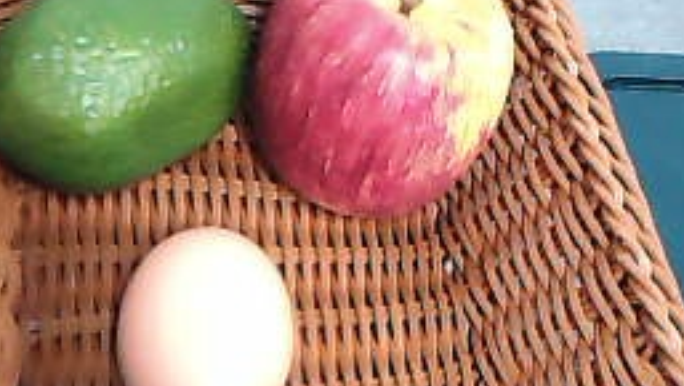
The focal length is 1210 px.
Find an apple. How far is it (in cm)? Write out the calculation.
Position in the image: (387, 49)
Edges: (267, 22), (489, 133)
Apparent size = sqrt((489 - 267)^2 + (133 - 22)^2) = 248 px
Actual size ≈ 6.7 cm
Distance from the camera = focal length * actual size / apparent size = 1210 * 6.7 / 248 = 32.7 cm
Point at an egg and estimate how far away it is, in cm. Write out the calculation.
Position in the image: (208, 315)
Edges: (118, 338), (294, 338)
Apparent size = 294 - 118 = 176 px
Actual size ≈ 4.3 cm
Distance from the camera = focal length * actual size / apparent size = 1210 * 4.3 / 176 = 29.6 cm
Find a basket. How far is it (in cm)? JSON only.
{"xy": [504, 320], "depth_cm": 34.6}
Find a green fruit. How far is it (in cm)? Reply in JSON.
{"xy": [113, 75], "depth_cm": 30.3}
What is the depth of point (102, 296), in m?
0.327
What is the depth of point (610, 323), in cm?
31.9
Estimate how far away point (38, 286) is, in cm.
32.4
